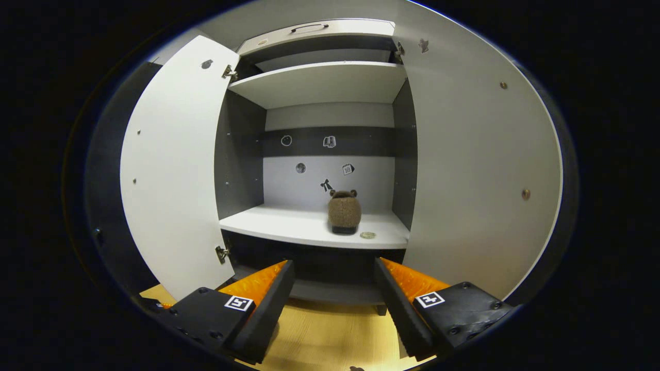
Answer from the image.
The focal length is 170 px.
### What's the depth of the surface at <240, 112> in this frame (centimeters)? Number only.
42.0

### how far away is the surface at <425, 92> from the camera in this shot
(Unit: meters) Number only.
0.200

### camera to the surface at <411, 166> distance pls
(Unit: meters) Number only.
0.366

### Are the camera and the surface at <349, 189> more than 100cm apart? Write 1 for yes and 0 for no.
0

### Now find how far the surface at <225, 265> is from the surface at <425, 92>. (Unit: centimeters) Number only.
64.8

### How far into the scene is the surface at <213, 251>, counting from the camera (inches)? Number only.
12.4

